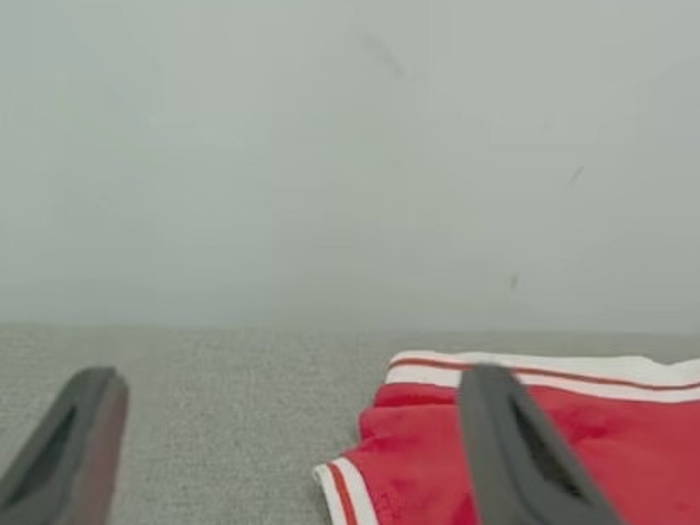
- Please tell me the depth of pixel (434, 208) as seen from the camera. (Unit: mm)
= 654
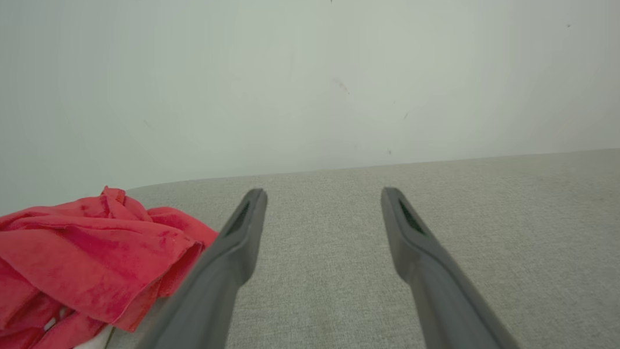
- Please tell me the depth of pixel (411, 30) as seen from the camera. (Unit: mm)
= 586
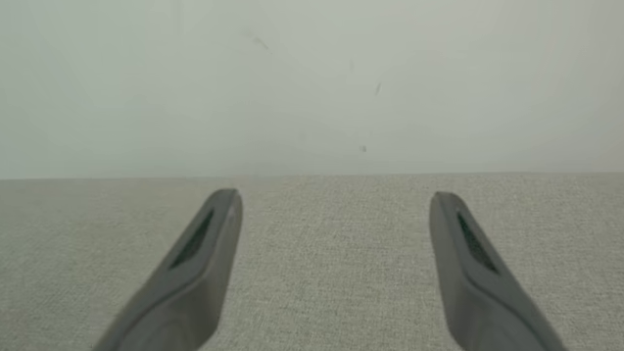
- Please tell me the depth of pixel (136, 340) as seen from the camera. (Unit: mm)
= 72
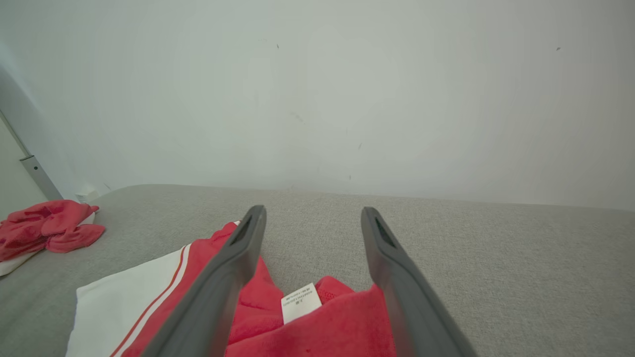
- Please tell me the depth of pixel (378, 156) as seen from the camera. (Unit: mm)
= 628
